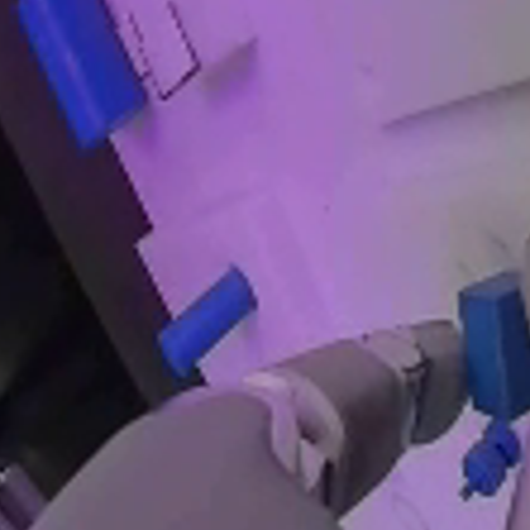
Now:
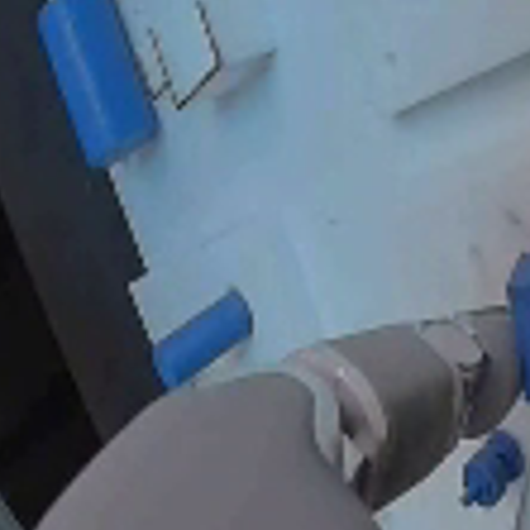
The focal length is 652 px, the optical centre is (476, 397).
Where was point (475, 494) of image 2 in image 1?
[474, 484]
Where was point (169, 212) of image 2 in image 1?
[170, 179]
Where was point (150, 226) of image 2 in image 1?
[153, 189]
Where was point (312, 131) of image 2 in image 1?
[300, 122]
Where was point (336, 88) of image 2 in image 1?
[319, 84]
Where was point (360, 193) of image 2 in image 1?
[351, 187]
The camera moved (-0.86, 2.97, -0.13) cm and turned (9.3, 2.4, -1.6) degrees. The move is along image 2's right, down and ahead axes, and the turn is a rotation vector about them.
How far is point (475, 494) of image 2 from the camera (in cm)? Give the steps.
In image 1: (474, 484)
Lens distortion: too large to triangulate
Depth ≈ 19.5 cm
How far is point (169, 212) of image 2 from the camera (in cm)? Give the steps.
In image 1: (170, 179)
Lens distortion: too large to triangulate
Depth ≈ 28.7 cm
